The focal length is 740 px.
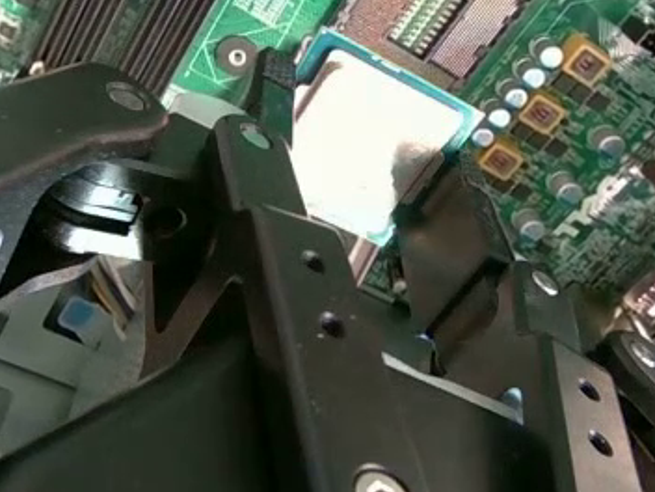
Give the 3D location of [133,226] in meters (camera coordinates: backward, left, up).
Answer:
(-0.107, 0.028, 0.003)

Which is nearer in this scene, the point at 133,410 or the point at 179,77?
the point at 133,410

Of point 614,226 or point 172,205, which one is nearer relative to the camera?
point 172,205

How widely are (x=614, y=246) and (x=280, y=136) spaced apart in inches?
6.65

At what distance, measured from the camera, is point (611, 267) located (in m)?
0.253

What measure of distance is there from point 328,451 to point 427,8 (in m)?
0.154

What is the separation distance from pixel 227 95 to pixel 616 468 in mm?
152

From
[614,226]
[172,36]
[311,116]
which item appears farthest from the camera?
[614,226]

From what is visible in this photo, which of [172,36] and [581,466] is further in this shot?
[172,36]

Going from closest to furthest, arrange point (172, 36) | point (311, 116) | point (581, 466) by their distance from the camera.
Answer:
point (581, 466), point (311, 116), point (172, 36)

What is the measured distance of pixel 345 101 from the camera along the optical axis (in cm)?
14.1

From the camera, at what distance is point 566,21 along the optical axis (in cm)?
19.9

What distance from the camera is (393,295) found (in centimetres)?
25.5

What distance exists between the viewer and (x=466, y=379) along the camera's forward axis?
117 millimetres

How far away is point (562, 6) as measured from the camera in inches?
7.72

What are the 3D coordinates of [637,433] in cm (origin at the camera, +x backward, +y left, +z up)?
(-11.6, -4.8, -2.9)

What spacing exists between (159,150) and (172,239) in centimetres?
1.3

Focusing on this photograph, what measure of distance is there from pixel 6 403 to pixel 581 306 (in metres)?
0.206

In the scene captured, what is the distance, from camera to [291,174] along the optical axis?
0.352 ft

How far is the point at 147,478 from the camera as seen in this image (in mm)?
63

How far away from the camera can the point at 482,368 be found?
4.51 inches

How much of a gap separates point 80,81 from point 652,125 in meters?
0.178

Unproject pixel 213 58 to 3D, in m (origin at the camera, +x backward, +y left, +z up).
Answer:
(-0.201, 0.032, 0.052)
